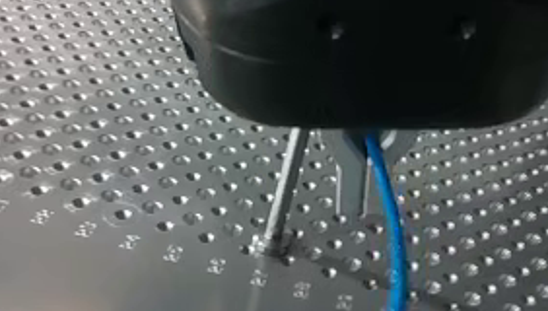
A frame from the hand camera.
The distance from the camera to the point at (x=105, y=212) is 28.2 cm.
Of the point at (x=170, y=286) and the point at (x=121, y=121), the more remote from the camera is the point at (x=121, y=121).
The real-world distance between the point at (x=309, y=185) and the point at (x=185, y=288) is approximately 10.1 cm.
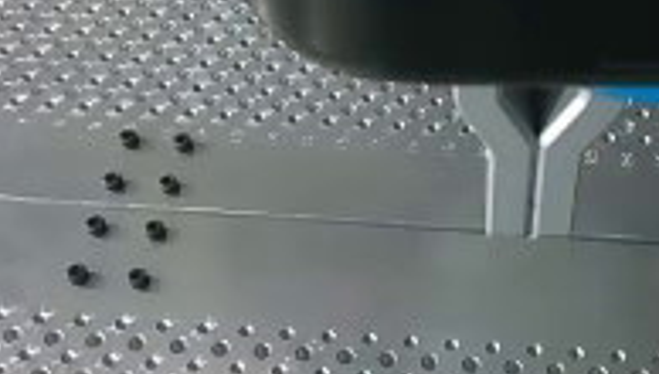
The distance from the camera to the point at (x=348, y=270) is 52.7 cm.
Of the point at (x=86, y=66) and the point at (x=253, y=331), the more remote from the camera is the point at (x=86, y=66).
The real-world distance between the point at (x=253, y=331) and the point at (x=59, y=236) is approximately 11.9 cm.
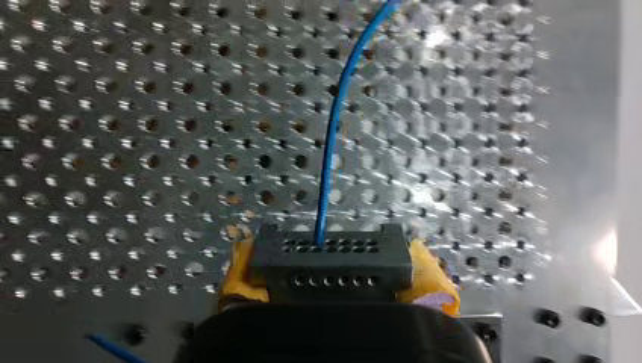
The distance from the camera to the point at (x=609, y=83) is 27.1 cm.
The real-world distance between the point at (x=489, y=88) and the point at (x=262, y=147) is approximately 13.5 cm.
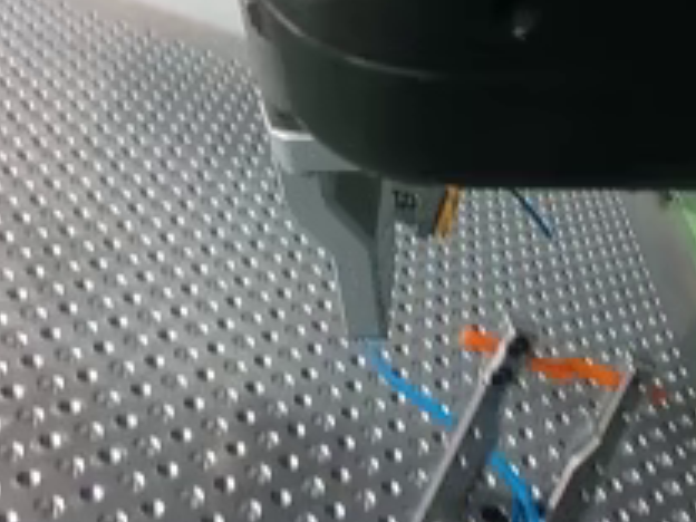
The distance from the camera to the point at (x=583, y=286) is 60.2 cm.
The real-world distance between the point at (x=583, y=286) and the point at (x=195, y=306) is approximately 25.0 cm.
